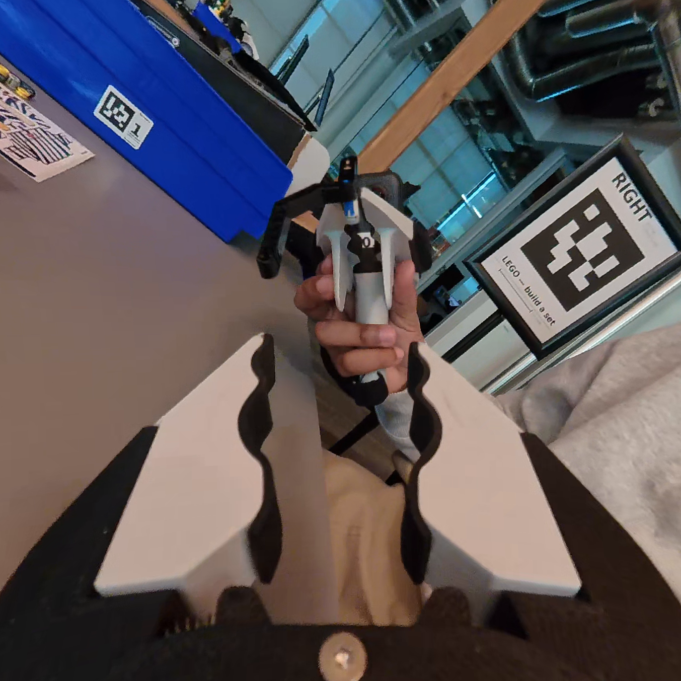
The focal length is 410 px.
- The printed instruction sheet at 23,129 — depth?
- 298 mm
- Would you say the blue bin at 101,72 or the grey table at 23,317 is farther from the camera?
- The blue bin
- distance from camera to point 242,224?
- 444 mm
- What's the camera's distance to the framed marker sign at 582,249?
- 734 mm
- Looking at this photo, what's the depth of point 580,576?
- 59 mm
